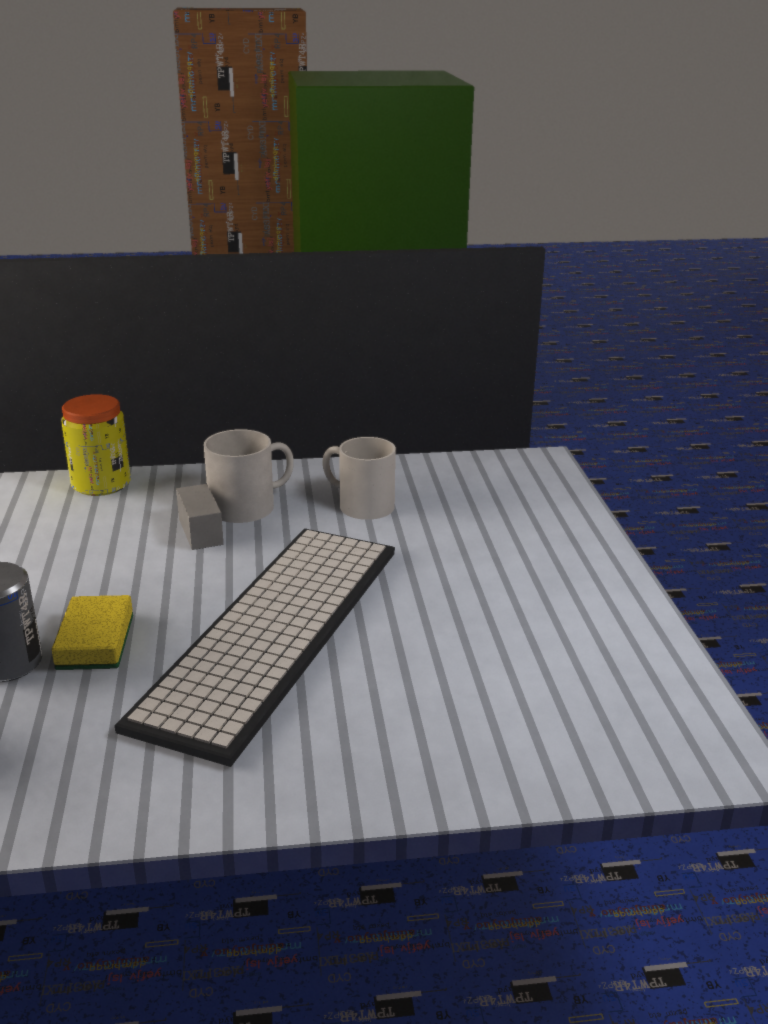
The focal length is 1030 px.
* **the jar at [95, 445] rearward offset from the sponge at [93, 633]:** 0.3 metres
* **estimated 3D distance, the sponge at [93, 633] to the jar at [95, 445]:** 0.4 metres
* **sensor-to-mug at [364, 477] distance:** 1.4 metres
